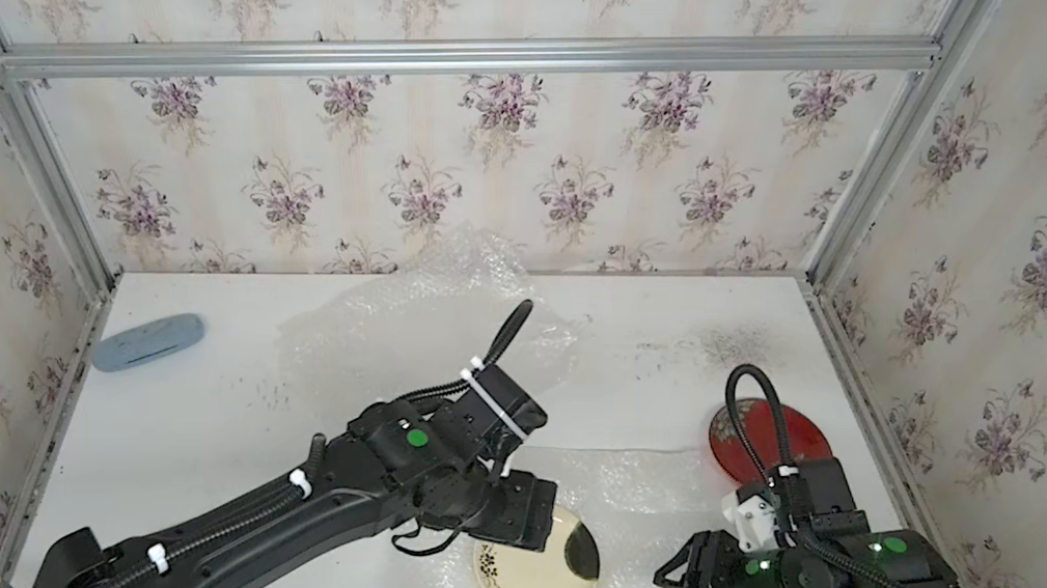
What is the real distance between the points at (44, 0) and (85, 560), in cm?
77.2
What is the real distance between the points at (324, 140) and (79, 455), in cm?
55.6
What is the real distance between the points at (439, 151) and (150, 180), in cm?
42.9
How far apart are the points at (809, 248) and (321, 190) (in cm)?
79.5
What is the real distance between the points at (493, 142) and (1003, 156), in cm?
62.8
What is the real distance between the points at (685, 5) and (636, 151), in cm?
21.8
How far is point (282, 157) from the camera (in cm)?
110.3
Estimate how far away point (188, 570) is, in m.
0.446
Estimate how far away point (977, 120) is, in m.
0.940
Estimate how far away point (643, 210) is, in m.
1.185
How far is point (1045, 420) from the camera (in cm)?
84.9
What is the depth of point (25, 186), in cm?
105.8
